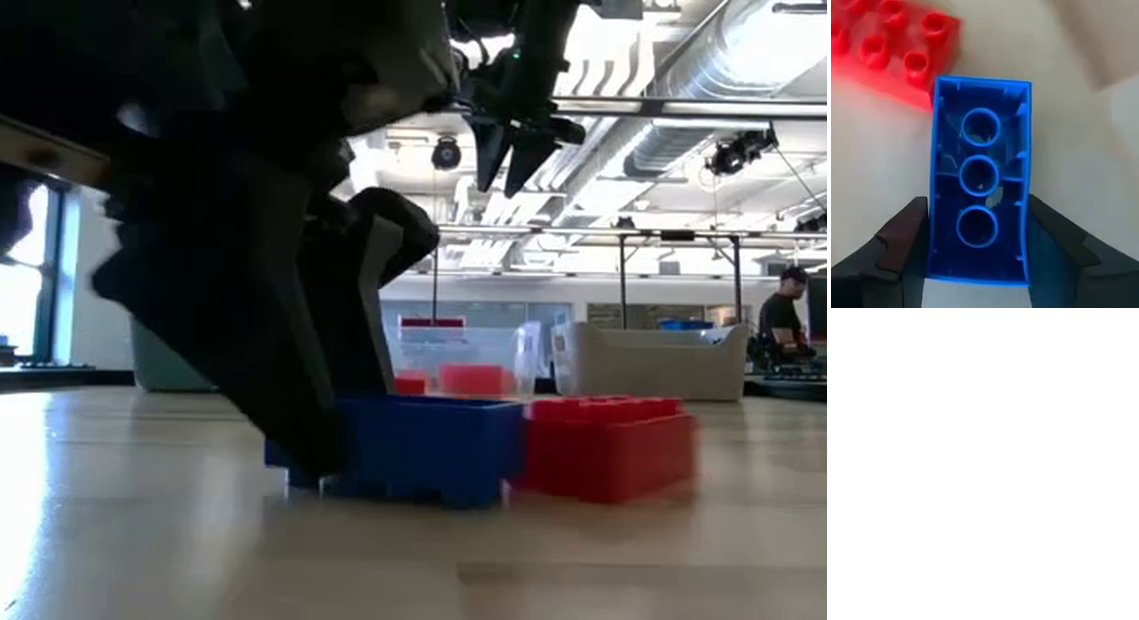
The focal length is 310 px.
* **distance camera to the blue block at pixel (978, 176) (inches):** 4.0
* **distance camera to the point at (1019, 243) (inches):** 3.7
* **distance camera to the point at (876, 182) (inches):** 4.4
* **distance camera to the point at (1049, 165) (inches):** 4.8
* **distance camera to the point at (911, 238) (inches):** 2.8
